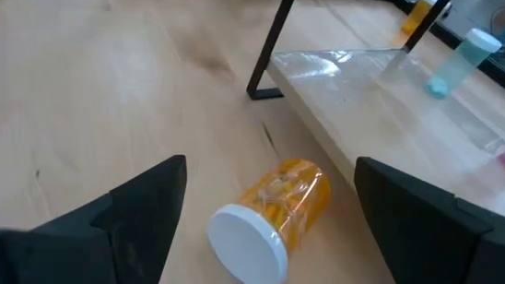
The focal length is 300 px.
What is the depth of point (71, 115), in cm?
20.1
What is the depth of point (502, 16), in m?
3.19
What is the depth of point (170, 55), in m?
0.28
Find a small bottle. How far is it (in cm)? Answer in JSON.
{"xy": [479, 44], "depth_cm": 25.0}
